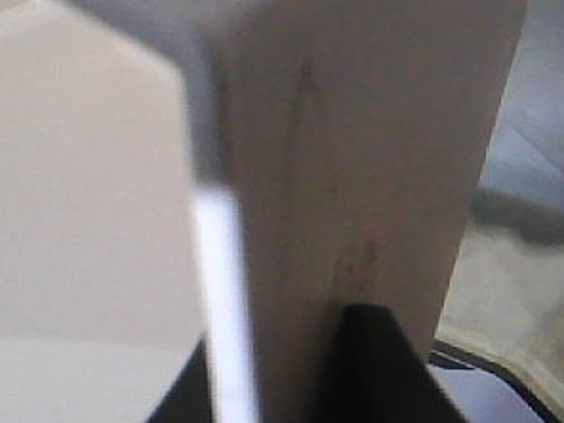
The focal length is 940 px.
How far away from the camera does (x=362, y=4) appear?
0.097m

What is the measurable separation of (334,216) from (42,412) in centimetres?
19.7

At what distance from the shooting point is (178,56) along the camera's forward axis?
65 mm

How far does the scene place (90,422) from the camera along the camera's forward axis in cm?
27.5

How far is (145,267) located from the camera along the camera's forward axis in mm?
317

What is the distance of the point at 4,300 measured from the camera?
32.8 centimetres

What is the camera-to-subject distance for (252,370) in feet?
0.288

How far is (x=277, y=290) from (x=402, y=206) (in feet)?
0.241

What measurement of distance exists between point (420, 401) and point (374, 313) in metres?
0.022

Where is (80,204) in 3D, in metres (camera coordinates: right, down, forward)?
(-0.073, -0.003, 0.346)

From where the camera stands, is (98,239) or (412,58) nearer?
(412,58)

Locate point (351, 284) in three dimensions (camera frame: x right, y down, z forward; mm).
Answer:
(9, 10, 126)

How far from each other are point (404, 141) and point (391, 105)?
19 millimetres

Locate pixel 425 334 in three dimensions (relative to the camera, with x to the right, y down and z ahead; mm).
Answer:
(42, 35, 277)

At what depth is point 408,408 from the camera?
0.092 metres

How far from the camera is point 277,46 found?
0.076 meters

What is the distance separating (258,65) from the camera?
0.073m

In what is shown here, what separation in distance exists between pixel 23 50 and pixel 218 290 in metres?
0.394

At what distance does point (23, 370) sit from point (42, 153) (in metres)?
0.101
